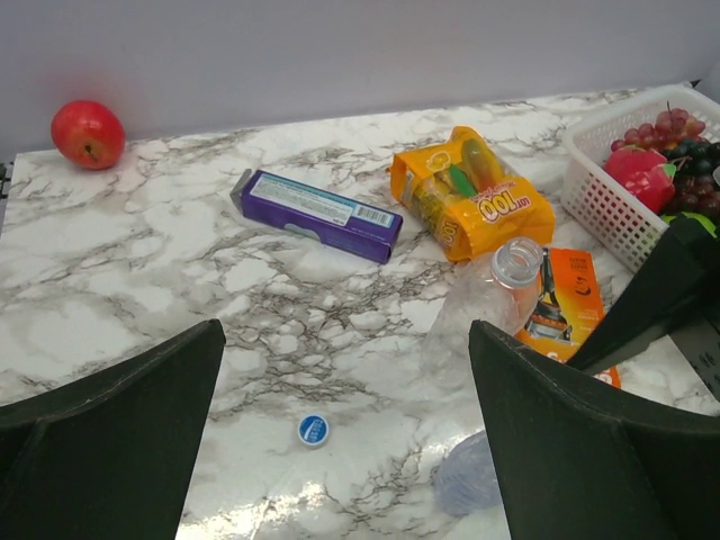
If a horizontal line sweeps down the photo from its top edge, which would it touch first, the blue bottle cap at (313, 428) or the orange pouch at (453, 185)?
the orange pouch
Taking image rows numbered from the bottom, is the row of the orange pouch at (453, 185) minus the row of the blue bottle cap at (313, 428) negative or positive?
positive
After swapping the orange pouch at (453, 185) with the blue bottle cap at (313, 428), is the orange pouch at (453, 185) on the right or left side of the blue bottle cap at (313, 428), as seen by the camera?
left
Someone behind the camera has a finger on the blue bottle cap at (313, 428). Should I tell them to slide it left or right to reach the orange pouch at (453, 185)?
right
